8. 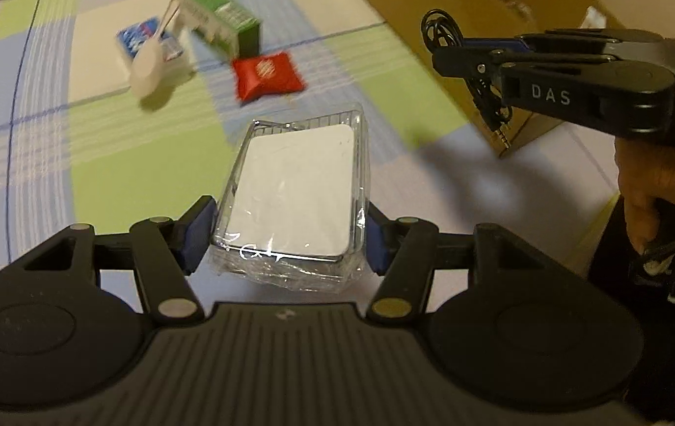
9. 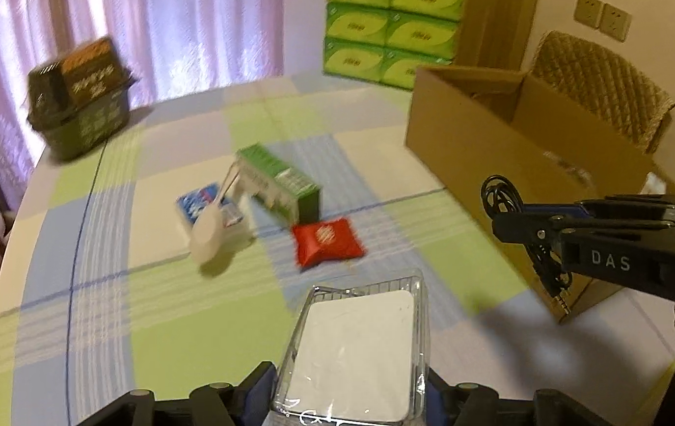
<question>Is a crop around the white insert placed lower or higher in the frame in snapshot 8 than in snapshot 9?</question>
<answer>Higher.</answer>
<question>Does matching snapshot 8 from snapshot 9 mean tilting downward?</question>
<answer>Yes.</answer>
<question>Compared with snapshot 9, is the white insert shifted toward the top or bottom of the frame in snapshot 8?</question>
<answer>Top.</answer>
